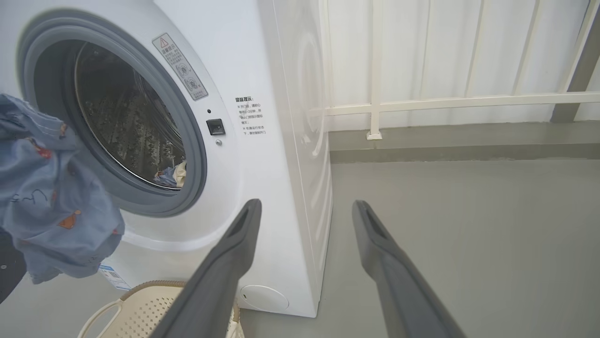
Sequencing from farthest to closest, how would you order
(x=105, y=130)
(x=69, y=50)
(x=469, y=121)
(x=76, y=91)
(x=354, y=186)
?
(x=469, y=121)
(x=354, y=186)
(x=105, y=130)
(x=76, y=91)
(x=69, y=50)

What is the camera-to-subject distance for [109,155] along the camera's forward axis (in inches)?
19.70

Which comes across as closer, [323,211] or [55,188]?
[55,188]

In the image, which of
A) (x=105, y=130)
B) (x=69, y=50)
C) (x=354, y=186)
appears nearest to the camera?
(x=69, y=50)

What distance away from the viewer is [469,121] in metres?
1.12

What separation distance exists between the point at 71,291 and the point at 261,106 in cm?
89.9

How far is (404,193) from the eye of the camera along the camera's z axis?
0.88 m

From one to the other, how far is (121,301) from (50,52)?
1.560ft

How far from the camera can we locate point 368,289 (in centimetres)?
57.1

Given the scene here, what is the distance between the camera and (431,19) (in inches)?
35.46

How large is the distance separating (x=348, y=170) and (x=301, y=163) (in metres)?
0.76

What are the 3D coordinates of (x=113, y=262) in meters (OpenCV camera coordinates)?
(-0.458, 0.185, 0.554)

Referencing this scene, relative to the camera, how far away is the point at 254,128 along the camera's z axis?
28.5 cm

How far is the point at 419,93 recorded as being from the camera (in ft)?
3.46

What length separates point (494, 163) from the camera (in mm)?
949

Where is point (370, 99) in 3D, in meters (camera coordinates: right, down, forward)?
(0.345, -0.427, 1.116)

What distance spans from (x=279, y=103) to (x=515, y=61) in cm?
120.1

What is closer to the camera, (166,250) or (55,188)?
(55,188)

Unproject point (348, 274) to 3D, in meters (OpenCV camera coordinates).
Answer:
(0.134, 0.236, 0.618)

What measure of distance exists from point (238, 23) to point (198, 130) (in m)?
0.15

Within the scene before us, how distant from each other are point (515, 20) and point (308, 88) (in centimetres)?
104.3

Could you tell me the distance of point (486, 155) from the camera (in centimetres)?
96.2

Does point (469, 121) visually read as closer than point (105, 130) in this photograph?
No
